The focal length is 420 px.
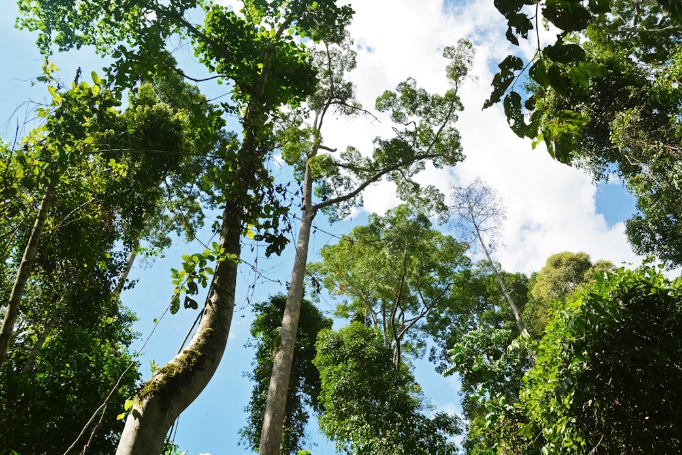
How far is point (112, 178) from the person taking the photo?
16.4ft

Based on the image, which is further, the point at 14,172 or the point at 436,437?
the point at 436,437

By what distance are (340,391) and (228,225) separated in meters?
7.00

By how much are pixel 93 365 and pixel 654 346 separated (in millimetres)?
5949

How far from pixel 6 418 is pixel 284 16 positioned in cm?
479

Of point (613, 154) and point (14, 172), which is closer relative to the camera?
point (14, 172)

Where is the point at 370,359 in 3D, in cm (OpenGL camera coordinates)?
(60, -266, -844)

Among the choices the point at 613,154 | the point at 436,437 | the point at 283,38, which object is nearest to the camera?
the point at 283,38

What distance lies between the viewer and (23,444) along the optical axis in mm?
4265

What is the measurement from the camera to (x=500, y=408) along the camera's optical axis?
15.7ft

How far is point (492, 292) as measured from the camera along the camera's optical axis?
15294 millimetres

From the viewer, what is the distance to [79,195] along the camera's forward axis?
168 inches

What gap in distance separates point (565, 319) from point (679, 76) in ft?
18.5

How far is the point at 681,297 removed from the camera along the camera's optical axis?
10.7ft

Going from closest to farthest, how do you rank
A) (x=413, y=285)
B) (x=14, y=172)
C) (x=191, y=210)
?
(x=14, y=172), (x=191, y=210), (x=413, y=285)

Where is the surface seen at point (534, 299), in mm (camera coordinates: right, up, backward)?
(6786, -2514, -14655)

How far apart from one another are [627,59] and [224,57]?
9.15 metres

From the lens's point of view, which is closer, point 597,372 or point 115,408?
point 597,372

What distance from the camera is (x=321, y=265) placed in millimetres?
14844

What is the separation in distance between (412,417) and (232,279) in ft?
21.6

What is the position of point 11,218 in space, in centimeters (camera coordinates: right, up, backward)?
(-309, 9, -393)

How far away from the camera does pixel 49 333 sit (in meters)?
5.46

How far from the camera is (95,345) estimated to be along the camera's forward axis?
541 centimetres
